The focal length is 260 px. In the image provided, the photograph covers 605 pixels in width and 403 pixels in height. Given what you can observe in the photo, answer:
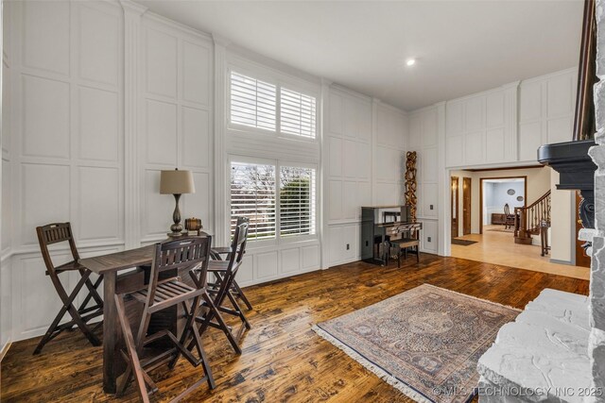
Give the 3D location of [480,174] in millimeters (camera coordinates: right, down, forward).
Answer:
(6263, -963, 9250)

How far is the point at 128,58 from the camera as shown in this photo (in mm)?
2982

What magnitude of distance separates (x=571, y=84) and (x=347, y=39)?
3998 millimetres

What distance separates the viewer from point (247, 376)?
200 centimetres

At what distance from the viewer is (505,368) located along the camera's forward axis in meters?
1.09

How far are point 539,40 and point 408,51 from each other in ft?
5.55

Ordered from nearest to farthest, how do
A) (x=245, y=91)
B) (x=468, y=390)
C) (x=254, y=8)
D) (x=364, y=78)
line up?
(x=468, y=390), (x=254, y=8), (x=245, y=91), (x=364, y=78)

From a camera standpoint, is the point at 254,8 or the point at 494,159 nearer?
the point at 254,8

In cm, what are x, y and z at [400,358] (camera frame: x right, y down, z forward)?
(82, 132, 221)

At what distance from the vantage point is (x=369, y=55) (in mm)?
3967

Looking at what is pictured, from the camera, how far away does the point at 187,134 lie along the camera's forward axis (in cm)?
341

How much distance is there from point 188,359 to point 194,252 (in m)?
0.80

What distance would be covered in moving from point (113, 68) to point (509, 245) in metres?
9.41

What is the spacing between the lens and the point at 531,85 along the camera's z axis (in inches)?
189

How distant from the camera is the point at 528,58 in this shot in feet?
13.3

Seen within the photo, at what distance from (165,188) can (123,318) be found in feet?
5.02

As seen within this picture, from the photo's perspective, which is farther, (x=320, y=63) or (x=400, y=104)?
(x=400, y=104)

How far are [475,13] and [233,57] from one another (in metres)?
3.09

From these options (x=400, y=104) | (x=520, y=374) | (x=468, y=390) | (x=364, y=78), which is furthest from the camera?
(x=400, y=104)

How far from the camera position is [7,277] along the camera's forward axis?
2.34 metres

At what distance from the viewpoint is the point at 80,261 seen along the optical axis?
87.7 inches

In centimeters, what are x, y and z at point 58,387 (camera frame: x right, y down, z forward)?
(-176, 134, 189)

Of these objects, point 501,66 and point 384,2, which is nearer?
point 384,2
